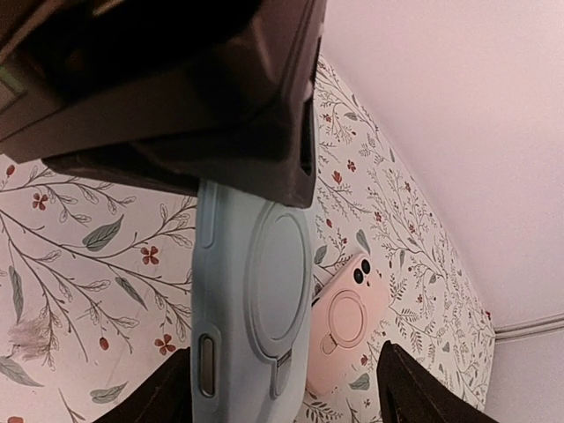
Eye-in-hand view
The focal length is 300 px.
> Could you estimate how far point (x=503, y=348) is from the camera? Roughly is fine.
Seen from the camera, point (x=503, y=348) lies at a depth of 57 cm.
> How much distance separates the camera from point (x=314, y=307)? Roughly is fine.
The camera sees point (x=314, y=307) at a depth of 25 cm.
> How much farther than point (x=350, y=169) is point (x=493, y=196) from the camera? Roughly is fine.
The distance from the camera to point (x=493, y=196) exceeds that to point (x=350, y=169) by 8 cm.
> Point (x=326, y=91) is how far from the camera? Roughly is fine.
The camera sees point (x=326, y=91) at a depth of 40 cm.
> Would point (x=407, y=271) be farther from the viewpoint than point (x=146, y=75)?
yep
